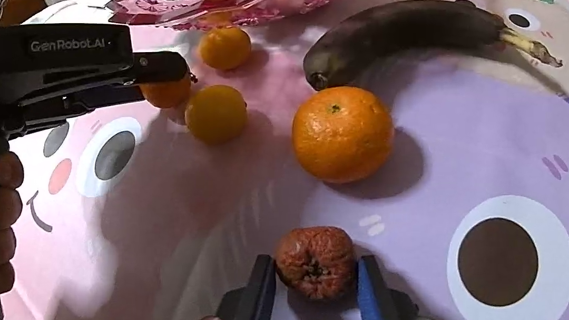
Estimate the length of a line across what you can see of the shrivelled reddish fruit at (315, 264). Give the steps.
True size ≈ 2.8 cm
Edges: (315, 227), (315, 300)
Size in pixels = 300 - 227 = 73 px
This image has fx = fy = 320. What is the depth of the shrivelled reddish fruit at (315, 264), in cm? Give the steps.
Depth = focal length × true size / size in pixels = 320 × 2.8 / 73 = 12.3 cm
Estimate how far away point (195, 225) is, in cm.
16.1
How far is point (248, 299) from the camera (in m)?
0.088
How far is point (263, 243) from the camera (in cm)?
14.9
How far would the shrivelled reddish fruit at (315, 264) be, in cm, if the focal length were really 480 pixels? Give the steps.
Depth = focal length × true size / size in pixels = 480 × 2.8 / 73 = 18.4 cm
